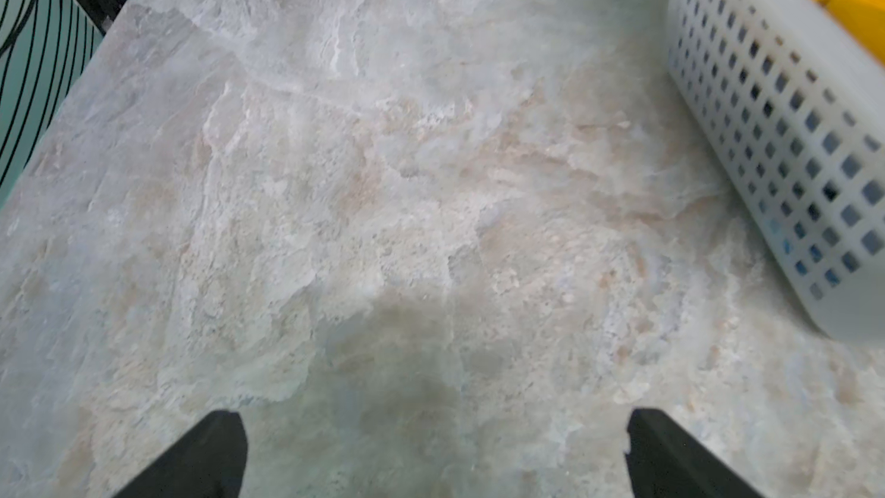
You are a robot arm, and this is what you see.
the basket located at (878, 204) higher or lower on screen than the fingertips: higher
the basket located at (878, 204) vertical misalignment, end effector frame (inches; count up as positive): 1.2
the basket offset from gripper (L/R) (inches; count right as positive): 5.5
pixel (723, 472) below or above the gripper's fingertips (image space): below
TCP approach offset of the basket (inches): 1.9
